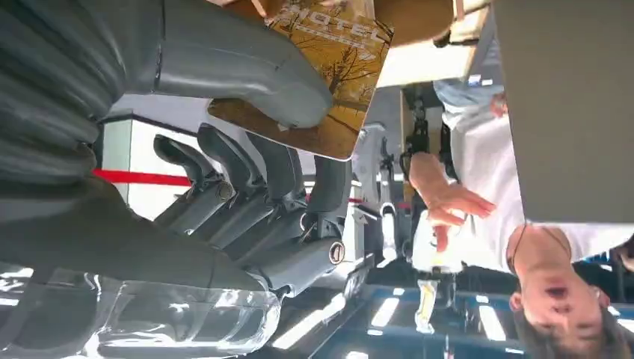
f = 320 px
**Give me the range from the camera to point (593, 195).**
Approx. 0.8 feet

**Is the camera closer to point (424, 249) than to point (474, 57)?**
No

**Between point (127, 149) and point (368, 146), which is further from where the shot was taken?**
Point (368, 146)

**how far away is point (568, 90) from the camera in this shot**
Approx. 0.9 feet

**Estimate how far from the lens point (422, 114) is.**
Approx. 8.0 feet

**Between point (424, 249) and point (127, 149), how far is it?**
Approx. 7.2 feet

